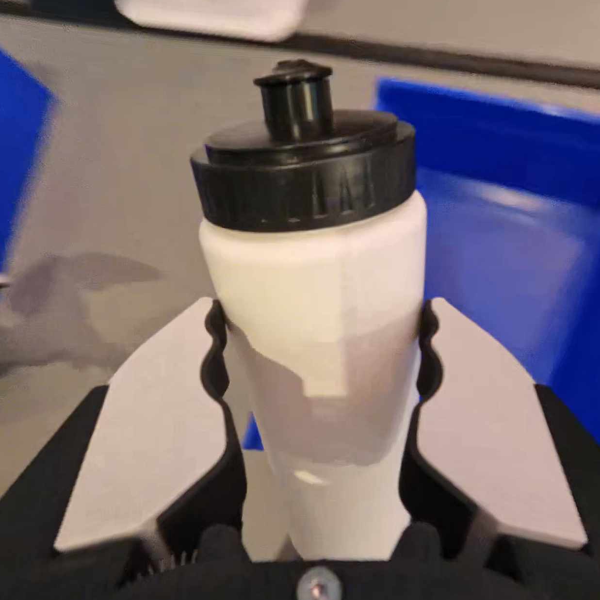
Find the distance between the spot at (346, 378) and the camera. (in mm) Roughly 119 mm.
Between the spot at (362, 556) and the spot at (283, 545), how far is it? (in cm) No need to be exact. Estimated: 23 cm.
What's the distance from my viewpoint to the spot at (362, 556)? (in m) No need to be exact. Roughly 0.17 m.
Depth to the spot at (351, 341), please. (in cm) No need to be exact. The camera is 11 cm from the spot at (351, 341).
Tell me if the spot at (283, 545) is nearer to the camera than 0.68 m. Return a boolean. True
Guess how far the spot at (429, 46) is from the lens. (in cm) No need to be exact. Its depth is about 37 cm.
